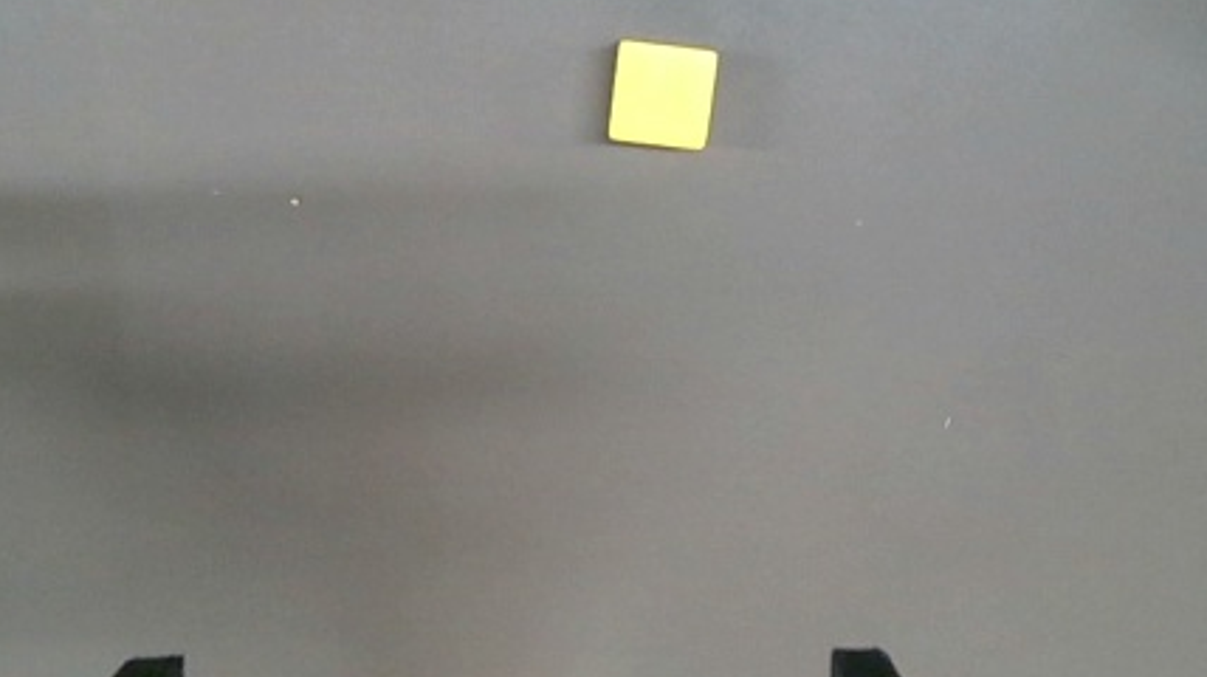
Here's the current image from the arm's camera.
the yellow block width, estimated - 4.8 centimetres.
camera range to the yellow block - 55.1 centimetres.
